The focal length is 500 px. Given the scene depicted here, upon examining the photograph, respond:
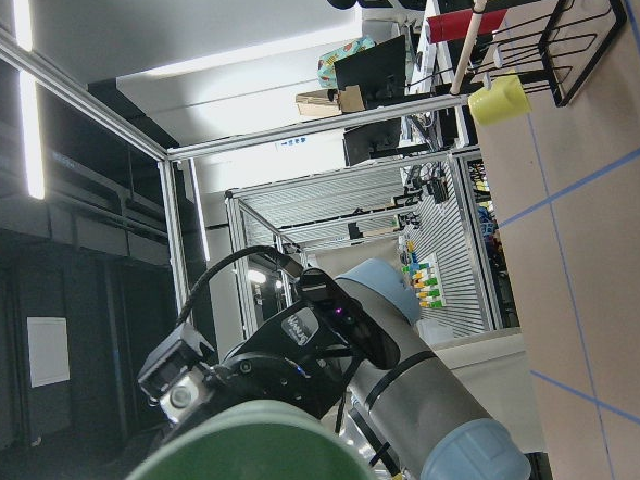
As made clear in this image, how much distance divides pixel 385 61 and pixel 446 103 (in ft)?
2.92

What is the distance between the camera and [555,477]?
1.32 meters

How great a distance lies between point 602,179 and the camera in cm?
78.6

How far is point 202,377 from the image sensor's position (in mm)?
257

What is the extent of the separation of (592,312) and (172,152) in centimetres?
116.0

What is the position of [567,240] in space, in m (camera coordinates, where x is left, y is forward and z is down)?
(-0.473, 0.960, 0.001)

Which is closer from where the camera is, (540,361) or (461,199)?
(540,361)

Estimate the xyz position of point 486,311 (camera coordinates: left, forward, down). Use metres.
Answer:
(-0.649, 1.966, 0.278)

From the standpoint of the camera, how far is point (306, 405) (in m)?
0.37

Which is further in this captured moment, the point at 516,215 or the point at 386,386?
the point at 516,215

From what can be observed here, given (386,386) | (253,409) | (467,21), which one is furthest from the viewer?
(467,21)

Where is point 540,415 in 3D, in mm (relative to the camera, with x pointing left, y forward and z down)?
(-587, 1341, 467)

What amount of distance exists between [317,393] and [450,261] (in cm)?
216.2

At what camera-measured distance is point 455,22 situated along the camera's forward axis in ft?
4.01

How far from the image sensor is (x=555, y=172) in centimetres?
95.1

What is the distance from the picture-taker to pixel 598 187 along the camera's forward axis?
2.632ft

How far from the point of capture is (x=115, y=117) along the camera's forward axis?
119.2 cm

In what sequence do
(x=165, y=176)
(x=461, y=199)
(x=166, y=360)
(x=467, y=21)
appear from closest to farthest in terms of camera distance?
(x=166, y=360) < (x=467, y=21) < (x=165, y=176) < (x=461, y=199)

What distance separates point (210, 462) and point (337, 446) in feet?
0.16

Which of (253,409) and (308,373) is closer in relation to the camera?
(253,409)

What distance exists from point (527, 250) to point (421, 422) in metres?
0.92

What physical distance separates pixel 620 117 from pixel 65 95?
1.01 m

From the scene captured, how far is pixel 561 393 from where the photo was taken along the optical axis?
1.16m
